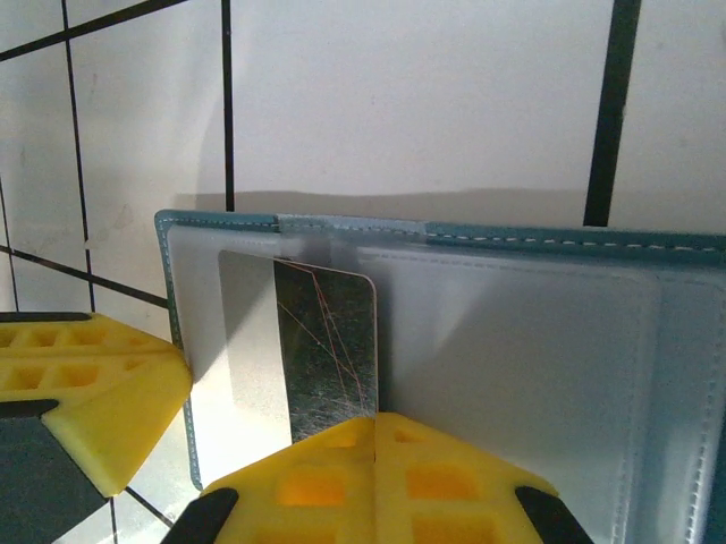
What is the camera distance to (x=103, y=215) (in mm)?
183

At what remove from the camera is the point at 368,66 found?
0.100 meters

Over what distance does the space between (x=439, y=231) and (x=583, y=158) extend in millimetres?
29

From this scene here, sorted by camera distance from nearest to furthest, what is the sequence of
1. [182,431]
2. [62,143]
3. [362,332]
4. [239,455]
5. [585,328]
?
[585,328] < [362,332] < [239,455] < [182,431] < [62,143]

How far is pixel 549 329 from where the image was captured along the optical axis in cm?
8.0

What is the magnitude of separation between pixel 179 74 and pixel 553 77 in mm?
113

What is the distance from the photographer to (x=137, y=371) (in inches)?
5.06

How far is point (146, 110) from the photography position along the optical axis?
6.04 inches

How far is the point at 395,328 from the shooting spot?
99mm

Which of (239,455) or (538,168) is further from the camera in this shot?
(239,455)

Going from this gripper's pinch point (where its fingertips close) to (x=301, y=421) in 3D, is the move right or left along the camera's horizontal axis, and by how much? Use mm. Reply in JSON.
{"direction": "left", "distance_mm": 18}

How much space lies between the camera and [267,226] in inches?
4.61

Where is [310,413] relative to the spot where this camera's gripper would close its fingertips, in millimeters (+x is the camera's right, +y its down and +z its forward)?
(-16, 1, 22)

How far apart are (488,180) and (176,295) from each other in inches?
4.15

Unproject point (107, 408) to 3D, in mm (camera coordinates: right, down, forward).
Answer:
(-69, 35, 119)

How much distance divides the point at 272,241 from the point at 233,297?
23mm

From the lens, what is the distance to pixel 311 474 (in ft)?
0.233

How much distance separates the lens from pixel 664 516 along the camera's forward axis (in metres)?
0.074

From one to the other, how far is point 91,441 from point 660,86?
14.6 centimetres

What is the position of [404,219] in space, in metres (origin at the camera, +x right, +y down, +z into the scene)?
(0.009, -0.012, 0.097)

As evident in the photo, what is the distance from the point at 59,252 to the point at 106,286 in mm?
46

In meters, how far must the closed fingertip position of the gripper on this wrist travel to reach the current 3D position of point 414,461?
0.023

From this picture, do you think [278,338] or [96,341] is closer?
[278,338]

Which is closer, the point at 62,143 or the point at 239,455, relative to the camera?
the point at 239,455

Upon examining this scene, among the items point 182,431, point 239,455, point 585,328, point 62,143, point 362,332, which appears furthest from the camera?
point 62,143

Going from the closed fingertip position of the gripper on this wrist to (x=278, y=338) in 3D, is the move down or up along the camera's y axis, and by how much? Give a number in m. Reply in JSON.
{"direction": "up", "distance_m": 0.018}

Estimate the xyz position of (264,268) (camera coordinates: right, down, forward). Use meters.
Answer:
(-0.025, -0.002, 0.115)
